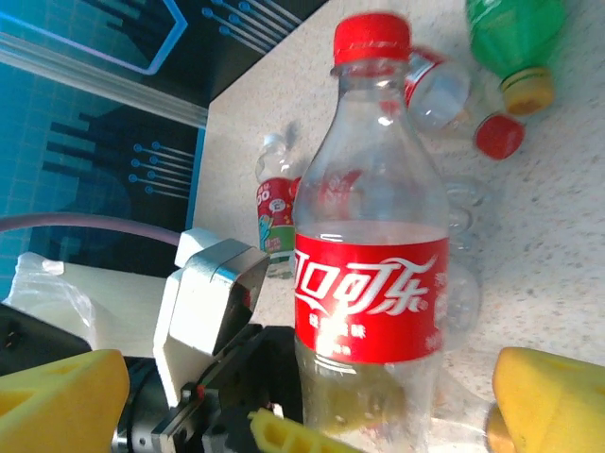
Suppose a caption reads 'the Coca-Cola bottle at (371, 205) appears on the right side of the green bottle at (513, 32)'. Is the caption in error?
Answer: yes
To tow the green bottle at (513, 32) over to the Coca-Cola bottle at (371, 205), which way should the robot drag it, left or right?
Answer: left
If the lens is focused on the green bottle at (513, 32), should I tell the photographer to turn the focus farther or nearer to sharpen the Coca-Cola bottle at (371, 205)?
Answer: nearer
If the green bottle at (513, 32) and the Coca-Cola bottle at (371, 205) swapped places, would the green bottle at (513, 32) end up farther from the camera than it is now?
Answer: no
